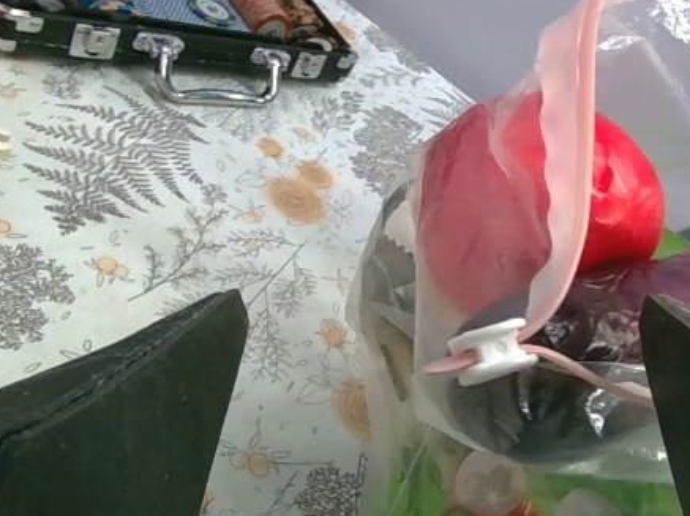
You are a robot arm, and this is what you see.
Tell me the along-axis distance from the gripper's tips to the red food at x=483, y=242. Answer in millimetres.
30
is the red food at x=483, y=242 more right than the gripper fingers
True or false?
true
